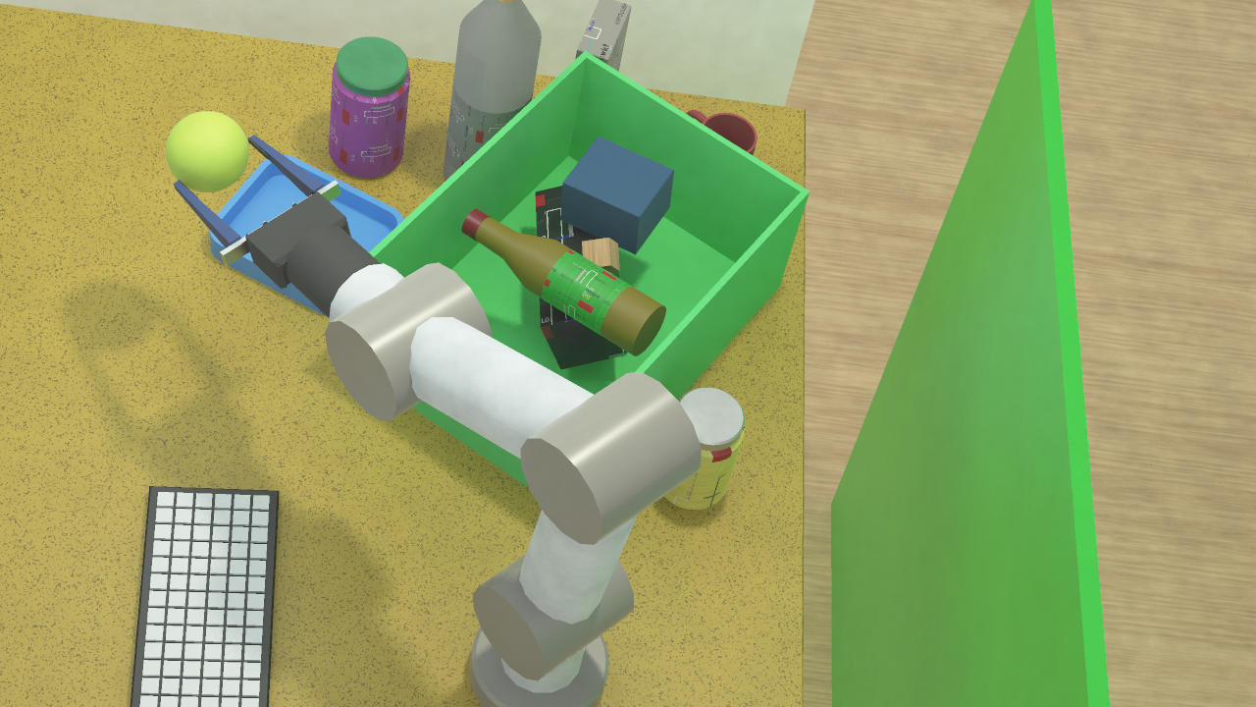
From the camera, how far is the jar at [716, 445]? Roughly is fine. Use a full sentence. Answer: The camera's distance to the jar at [716, 445] comes out to 2.3 m.
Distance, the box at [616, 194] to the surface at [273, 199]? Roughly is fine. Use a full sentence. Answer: The actual distance between the box at [616, 194] and the surface at [273, 199] is close to 0.4 m.
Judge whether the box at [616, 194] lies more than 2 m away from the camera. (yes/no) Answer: yes
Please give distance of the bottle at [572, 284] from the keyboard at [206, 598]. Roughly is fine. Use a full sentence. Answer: The keyboard at [206, 598] lies at a distance from the bottle at [572, 284] of about 0.5 m.
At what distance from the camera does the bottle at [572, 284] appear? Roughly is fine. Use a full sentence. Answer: The distance from the camera to the bottle at [572, 284] is 2.4 m.
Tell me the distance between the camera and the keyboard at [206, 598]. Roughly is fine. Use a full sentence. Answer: The keyboard at [206, 598] has a depth from the camera of 2.3 m.
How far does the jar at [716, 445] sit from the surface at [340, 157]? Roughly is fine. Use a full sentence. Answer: Measured in 3D, the distance from the surface at [340, 157] to the jar at [716, 445] is 0.6 m.
